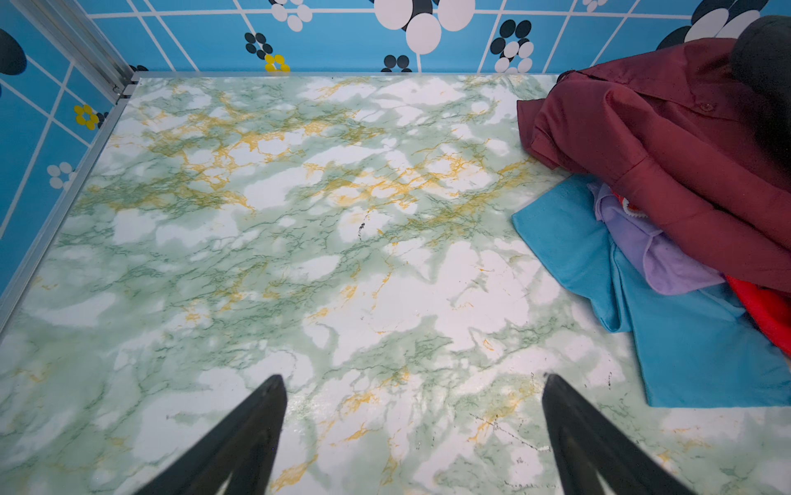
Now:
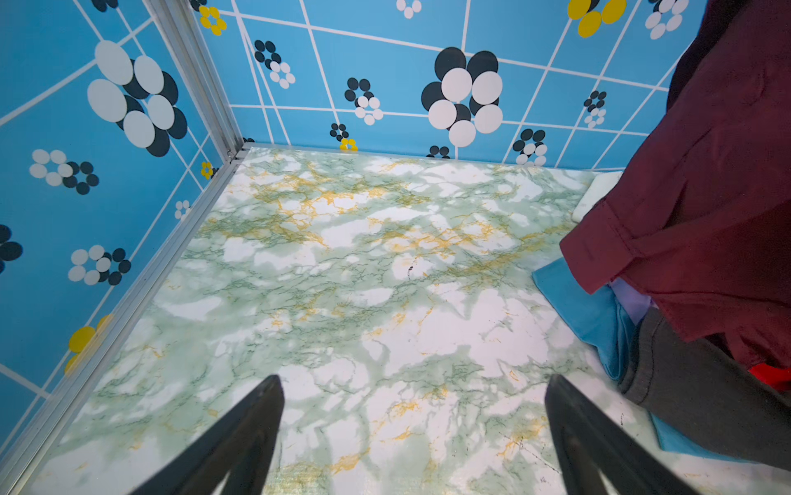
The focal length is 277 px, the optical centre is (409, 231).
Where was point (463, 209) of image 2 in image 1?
[427, 140]
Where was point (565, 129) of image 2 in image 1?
[557, 17]
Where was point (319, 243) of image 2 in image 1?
[241, 205]
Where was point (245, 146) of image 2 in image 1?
[134, 78]
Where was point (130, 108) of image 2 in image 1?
out of view
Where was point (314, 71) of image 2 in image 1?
out of view
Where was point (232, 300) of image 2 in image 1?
[130, 295]
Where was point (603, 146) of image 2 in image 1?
[604, 37]
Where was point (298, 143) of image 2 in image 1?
[208, 68]
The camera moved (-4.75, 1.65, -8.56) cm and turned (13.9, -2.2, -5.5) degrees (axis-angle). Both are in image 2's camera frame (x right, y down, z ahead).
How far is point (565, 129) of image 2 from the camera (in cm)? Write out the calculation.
Same point in image 1: (557, 17)
Lens distortion: small, but non-square pixels can throw off triangulation
Depth by eye ≈ 56.2 cm
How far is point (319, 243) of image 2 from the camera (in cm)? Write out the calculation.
Same point in image 1: (241, 205)
Lens distortion: small
Corrected for the turn = (241, 205) rotated by (-13.9, 2.2, 5.5) degrees = (255, 257)
Parallax in x = 255 - 319 = -64 px
Pixels from centre = 255 - 409 = -154 px
Depth = (focal length · move right - pixels from centre · move ahead) / parallax = (277 · (-4.75) - (-154) · (-8.56)) / (-64) = (-1315.75 - 1318.24) / (-64) = -2633.99 / (-64) = 41.2 cm
